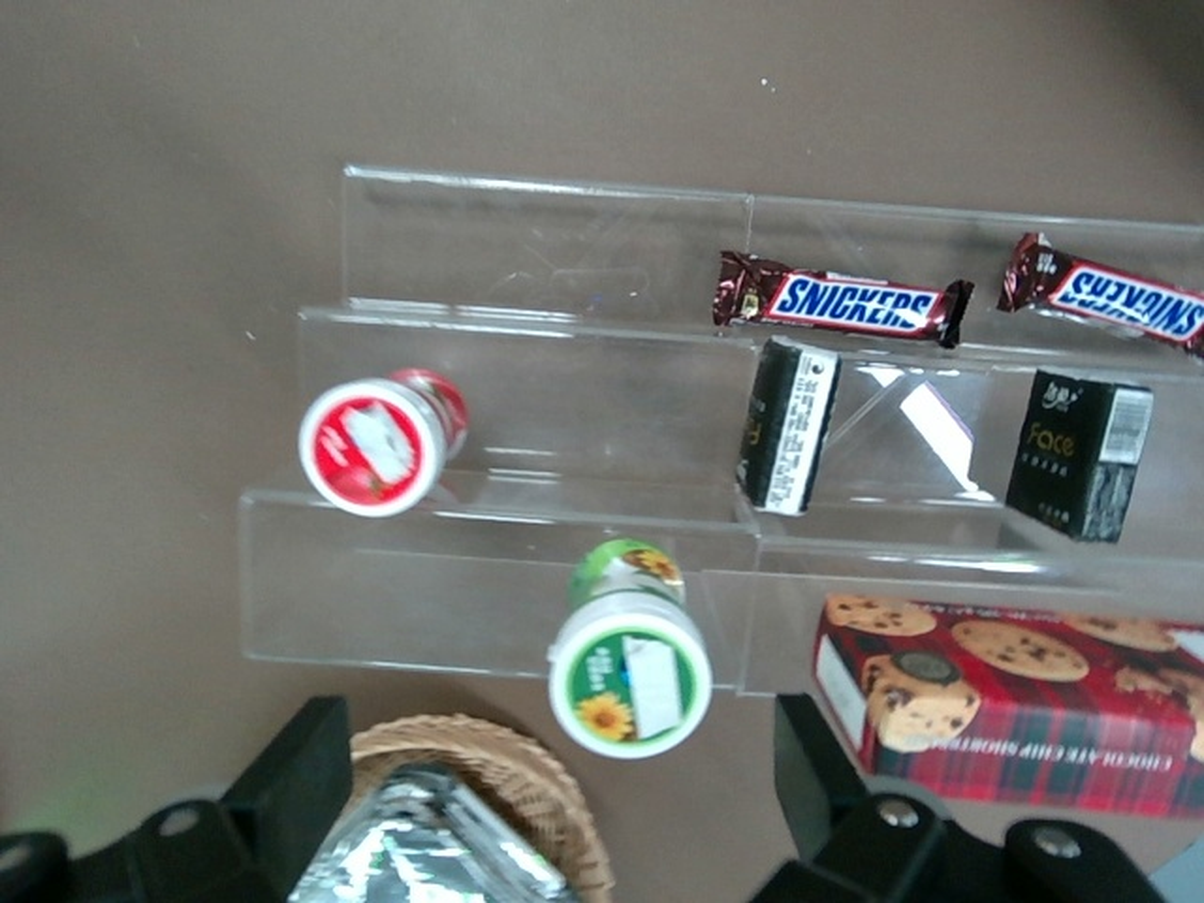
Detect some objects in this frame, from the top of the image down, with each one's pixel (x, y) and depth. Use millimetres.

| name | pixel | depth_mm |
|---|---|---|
| Snickers bar | [1041, 277] | 408 |
| Snickers bar | [751, 288] | 410 |
| clear acrylic display stand | [599, 386] | 427 |
| small black box | [791, 403] | 320 |
| red and white bottle | [369, 446] | 292 |
| small black box | [1075, 465] | 333 |
| red cookie box | [954, 700] | 247 |
| wicker basket | [508, 770] | 488 |
| silver foil bag | [424, 836] | 438 |

